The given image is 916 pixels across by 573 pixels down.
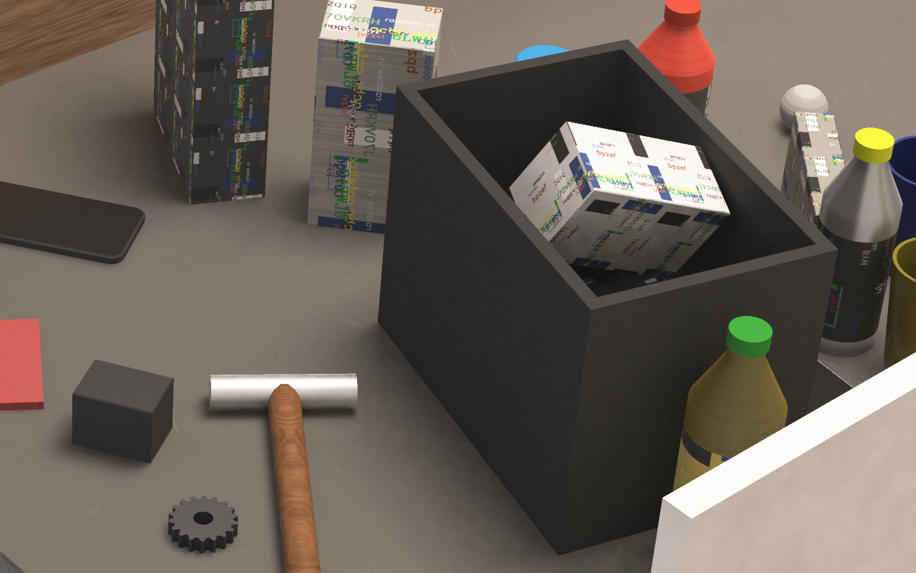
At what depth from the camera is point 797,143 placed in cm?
242.2

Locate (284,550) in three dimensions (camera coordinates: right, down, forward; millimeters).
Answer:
(-122, 186, 2047)

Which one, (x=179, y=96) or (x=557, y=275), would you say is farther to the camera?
(x=179, y=96)

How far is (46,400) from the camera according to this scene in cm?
218.9

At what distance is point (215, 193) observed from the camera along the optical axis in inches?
94.95

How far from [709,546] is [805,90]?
1143 millimetres

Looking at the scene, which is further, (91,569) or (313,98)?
(313,98)

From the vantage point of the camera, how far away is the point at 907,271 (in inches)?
89.28

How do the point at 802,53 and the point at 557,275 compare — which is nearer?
the point at 557,275

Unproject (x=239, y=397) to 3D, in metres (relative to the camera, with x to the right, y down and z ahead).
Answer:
(-0.164, 0.083, 2.180)

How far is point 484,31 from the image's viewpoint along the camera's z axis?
2.675 m

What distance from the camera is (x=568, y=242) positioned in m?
2.095

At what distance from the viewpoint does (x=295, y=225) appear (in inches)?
94.46

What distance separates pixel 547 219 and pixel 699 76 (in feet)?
1.255

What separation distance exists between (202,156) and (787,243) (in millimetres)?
544

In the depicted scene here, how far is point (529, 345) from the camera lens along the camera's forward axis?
2060mm

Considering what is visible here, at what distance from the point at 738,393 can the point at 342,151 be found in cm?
50.5
